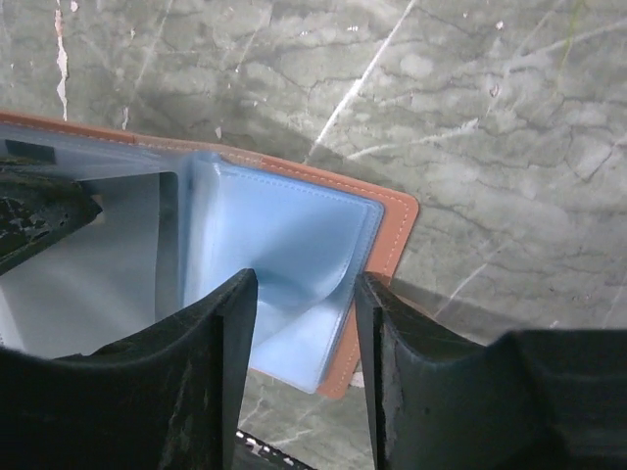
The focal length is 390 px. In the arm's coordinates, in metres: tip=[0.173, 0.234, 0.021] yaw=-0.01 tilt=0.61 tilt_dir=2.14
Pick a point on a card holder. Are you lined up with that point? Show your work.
Card holder: at (304, 234)
Where the gripper would land if lowered straight down: (316, 271)
Error right in the picture ≈ -0.005 m
Error up in the picture ≈ 0.016 m
Picture right, in the arm's axes = (cos(yaw), sin(yaw)) = (cos(-0.01), sin(-0.01)) = (1.000, -0.010)
Picture up, in the arm's axes = (-sin(yaw), cos(yaw)) = (0.010, 1.000)
Move = error right × picture right + error up × picture up = -0.005 × (1.000, -0.010) + 0.016 × (0.010, 1.000) = (-0.005, 0.016) m
New position = tip + move = (0.173, 0.234) + (-0.005, 0.016) = (0.168, 0.250) m
Length of the move = √((-0.005)² + 0.016²) = 0.017 m
Lined up (within 0.02 m)? 0.017 < 0.02, so yes
